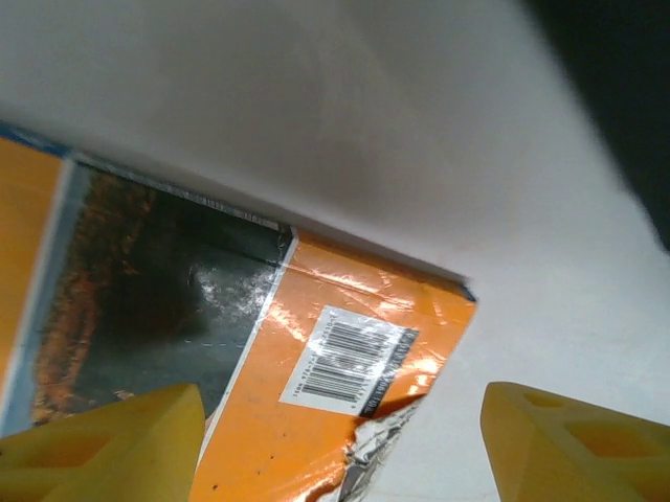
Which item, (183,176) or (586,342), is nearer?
(183,176)

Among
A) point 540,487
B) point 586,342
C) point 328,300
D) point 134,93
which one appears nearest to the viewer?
point 540,487

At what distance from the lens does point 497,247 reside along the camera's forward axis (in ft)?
0.434

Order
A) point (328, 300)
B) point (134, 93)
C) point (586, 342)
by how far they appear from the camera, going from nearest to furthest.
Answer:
point (134, 93), point (328, 300), point (586, 342)

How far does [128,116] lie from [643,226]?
16.5cm

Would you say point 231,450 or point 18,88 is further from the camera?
point 231,450

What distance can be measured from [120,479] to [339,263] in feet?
0.228

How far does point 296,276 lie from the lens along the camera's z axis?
0.112 meters

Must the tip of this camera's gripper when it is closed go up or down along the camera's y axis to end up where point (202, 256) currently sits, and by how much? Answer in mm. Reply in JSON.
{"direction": "up", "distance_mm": 33}

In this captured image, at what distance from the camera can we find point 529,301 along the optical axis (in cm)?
14.6

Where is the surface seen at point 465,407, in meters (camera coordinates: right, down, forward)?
(0.051, 0.062, 0.162)

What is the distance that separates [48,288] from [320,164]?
7.3cm

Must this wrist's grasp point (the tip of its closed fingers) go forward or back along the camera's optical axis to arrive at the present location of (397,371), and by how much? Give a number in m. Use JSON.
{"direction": "forward", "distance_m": 0.040}

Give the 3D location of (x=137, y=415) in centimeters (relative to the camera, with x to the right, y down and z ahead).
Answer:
(-3.7, 3.1, 7.6)

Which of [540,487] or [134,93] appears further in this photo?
[134,93]

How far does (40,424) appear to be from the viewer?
0.361 feet

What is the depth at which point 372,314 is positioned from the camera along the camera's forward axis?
0.123m

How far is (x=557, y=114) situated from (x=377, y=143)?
0.055 meters

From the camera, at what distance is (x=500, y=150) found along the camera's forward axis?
11.8 centimetres

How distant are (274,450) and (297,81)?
112mm

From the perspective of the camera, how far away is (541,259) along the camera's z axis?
139 millimetres

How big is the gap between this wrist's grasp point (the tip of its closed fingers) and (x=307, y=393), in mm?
38

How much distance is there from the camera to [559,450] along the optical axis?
6.3 cm

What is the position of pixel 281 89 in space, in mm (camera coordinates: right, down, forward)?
(-13, -38, 98)

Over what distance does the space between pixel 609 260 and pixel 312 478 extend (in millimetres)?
131

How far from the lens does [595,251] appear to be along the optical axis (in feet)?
0.471

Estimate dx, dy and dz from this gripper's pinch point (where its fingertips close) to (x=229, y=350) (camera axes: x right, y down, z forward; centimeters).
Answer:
(-3.1, -0.6, 2.2)
